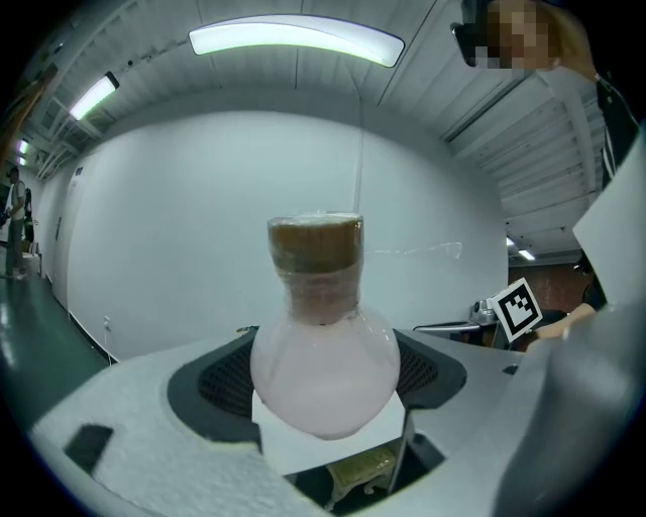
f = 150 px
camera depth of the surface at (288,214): 78.1 cm
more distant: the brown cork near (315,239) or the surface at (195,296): the surface at (195,296)
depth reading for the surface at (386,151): 92.9 cm
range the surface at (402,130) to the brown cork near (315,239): 157.8 cm
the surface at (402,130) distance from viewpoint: 99.1 cm
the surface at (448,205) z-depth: 97.9 cm
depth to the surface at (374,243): 83.8 cm
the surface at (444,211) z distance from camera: 96.3 cm
